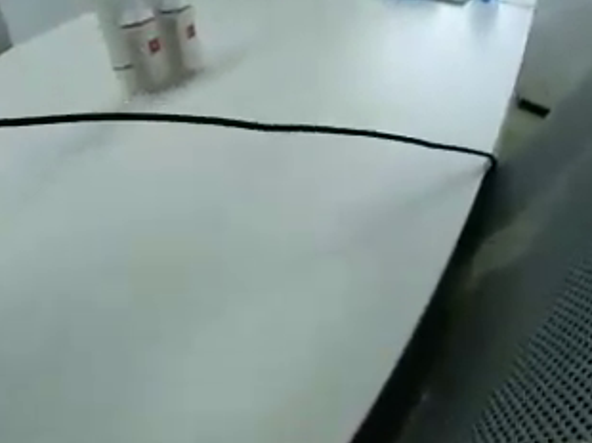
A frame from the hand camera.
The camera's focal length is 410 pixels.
(1) I'm trying to tell which is farther from the camera, pixel (478, 279) or pixel (52, 155).
Solution: pixel (52, 155)
(2) Camera-to-pixel (342, 48) range? Give it in meters. Leave out the unit.
Solution: 0.489
(3) Between pixel (161, 107) and pixel (371, 274), which is nearer the lens?
Solution: pixel (371, 274)
(4) Guess how far pixel (188, 232) is from the lens. Give it in meters. Leave out the unit.
Solution: 0.240
(5) From the camera, how far is pixel (312, 210)? Give it in meters. Leave out the unit.
Solution: 0.251
(6) Pixel (312, 210) is how far from pixel (52, 155)? Give it in meters. Leave out the unit.
Solution: 0.258
